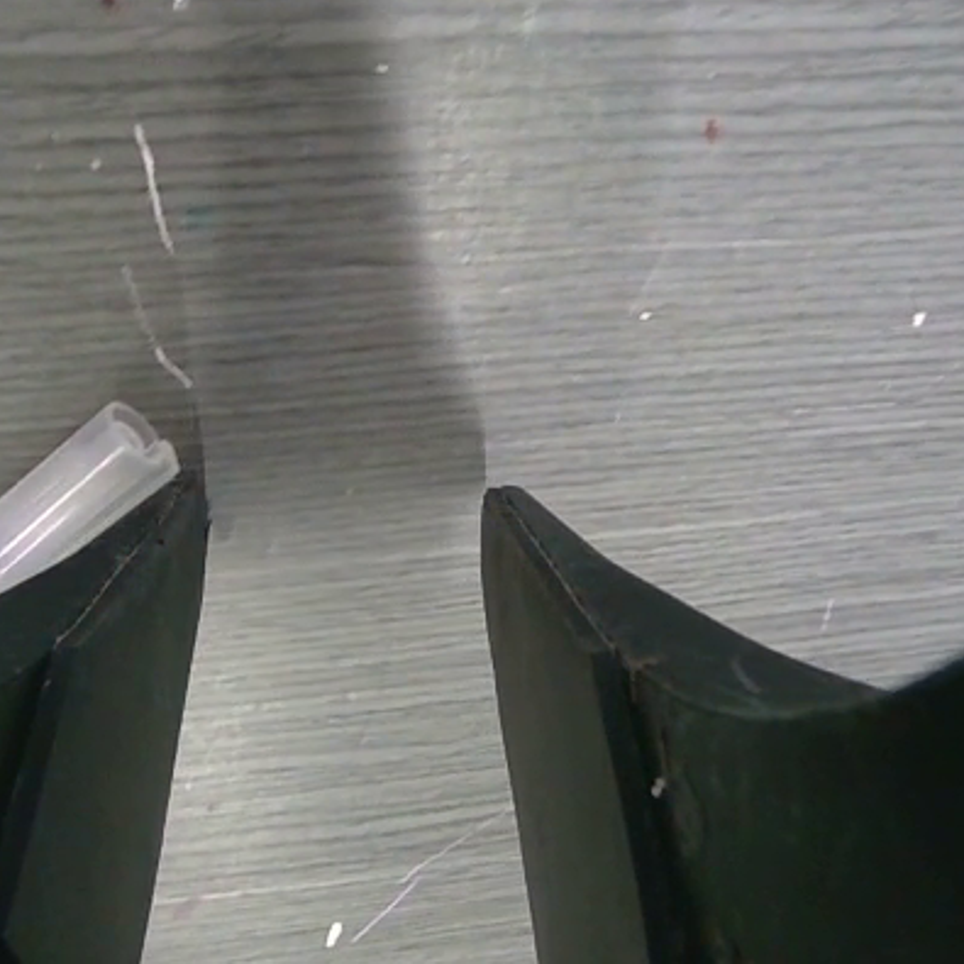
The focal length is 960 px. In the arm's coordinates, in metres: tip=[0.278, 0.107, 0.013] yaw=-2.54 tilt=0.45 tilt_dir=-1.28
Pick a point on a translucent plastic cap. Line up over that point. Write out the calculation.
Translucent plastic cap: at (111, 464)
Going straight down, the gripper lands at: (337, 488)
Offset right in the image ≈ -0.034 m
Offset up in the image ≈ 0.010 m
Image right, in the arm's axes = (cos(yaw), sin(yaw)) = (cos(-2.54), sin(-2.54)) = (-0.824, -0.566)
Image up, in the arm's axes = (-sin(yaw), cos(yaw)) = (0.566, -0.824)
Move = offset right × image right + offset up × image up = -0.034 × (-0.824, -0.566) + 0.010 × (0.566, -0.824) = (0.034, 0.011) m
Target = tip + move = (0.278, 0.107) + (0.034, 0.011) = (0.312, 0.118) m
Distance to move = √(0.034² + 0.011²) = 0.036 m
Lined up to begin with (within 0.02 m)? 0.036 ≥ 0.02, so no
